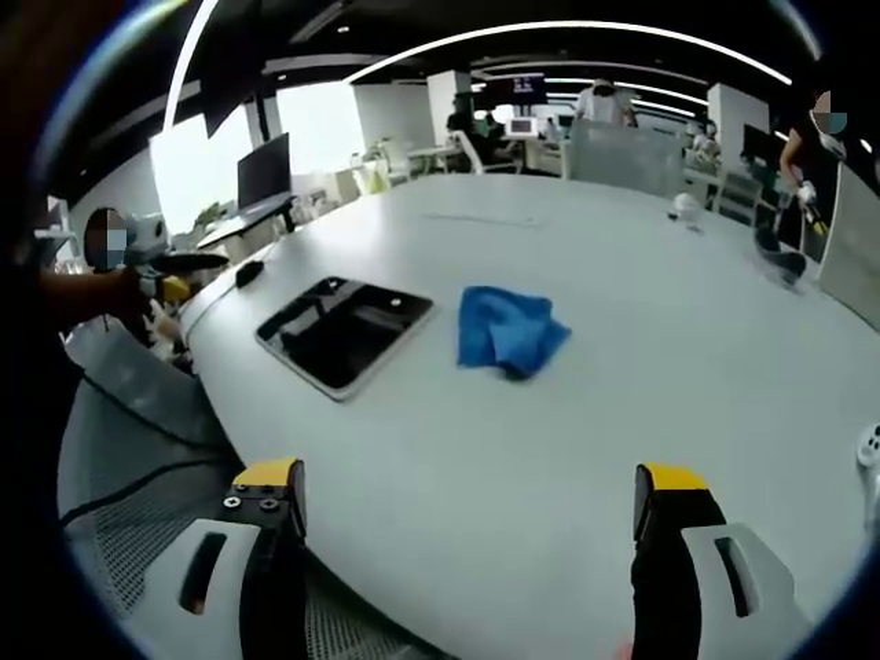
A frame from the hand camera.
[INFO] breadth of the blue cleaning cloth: 10 centimetres
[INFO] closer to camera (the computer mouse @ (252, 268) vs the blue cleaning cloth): the blue cleaning cloth
